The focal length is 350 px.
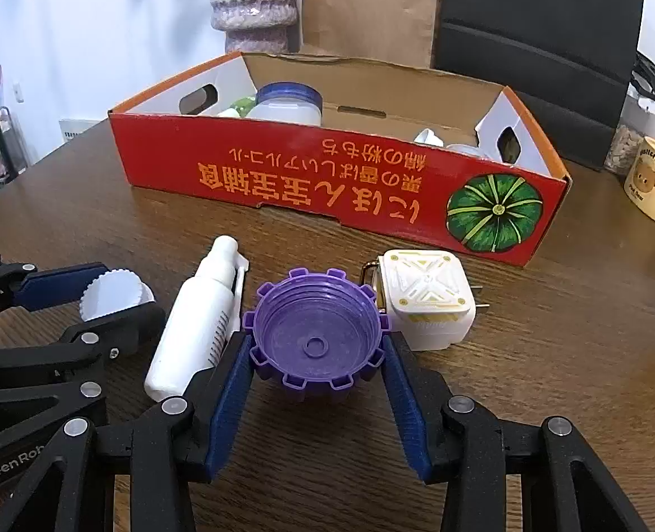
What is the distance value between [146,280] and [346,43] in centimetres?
40.9

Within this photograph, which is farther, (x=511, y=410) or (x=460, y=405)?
(x=511, y=410)

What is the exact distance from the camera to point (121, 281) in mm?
149

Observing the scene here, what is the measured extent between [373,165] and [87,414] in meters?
0.176

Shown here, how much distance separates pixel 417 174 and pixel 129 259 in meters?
0.185

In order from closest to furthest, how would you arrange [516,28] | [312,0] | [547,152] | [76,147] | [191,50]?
[547,152] → [516,28] → [76,147] → [312,0] → [191,50]

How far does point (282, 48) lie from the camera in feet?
1.455

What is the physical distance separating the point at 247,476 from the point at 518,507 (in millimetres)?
115

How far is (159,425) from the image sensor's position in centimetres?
6.5

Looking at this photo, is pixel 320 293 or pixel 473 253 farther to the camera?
pixel 473 253

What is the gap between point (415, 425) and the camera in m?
0.074

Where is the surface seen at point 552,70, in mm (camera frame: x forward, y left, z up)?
(292, -265, 223)

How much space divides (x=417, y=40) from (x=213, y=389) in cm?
45.4

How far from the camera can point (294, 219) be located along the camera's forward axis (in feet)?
0.761

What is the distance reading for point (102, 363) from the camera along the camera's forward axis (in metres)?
0.100

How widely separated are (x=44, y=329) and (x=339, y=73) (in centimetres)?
37.5

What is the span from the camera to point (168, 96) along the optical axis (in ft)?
0.872

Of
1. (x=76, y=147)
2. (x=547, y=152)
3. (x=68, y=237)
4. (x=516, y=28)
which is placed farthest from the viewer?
(x=76, y=147)

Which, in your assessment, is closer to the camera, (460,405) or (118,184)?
(460,405)

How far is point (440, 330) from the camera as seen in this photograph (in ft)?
0.487

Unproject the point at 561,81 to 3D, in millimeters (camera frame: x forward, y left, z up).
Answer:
(295, -278, 211)

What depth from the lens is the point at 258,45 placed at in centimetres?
42.0

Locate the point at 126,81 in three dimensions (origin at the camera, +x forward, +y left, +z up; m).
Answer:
(0.661, 0.498, 0.453)
